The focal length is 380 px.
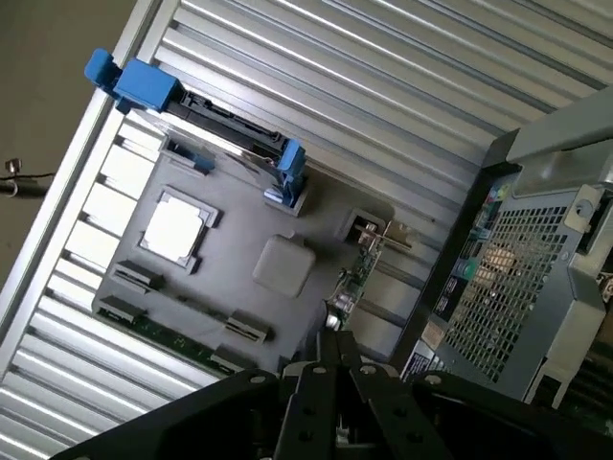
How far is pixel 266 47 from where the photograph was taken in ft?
1.144

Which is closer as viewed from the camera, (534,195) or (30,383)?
(534,195)

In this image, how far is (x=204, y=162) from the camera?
0.340 meters

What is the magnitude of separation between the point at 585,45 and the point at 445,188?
0.183 m

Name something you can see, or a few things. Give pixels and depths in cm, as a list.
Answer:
- grey tray (231, 277): 35.0 cm
- upright gpu (359, 273): 29.1 cm

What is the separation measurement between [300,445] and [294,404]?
0.016 metres

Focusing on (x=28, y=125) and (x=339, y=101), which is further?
(x=28, y=125)

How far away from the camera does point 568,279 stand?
190 millimetres

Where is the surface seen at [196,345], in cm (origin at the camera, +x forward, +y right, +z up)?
(34.5, -10.0, -10.2)

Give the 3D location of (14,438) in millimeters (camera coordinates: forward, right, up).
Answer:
(359, -280, -196)

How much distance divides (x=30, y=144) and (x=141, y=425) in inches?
49.63

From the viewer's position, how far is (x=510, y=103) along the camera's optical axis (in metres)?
0.346

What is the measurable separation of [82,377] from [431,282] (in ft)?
1.114

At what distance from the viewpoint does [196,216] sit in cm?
33.6

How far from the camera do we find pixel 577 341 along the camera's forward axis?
18.0 cm

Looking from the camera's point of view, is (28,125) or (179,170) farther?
(28,125)

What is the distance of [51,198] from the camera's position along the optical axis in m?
0.348

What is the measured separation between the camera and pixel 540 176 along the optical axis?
286 millimetres
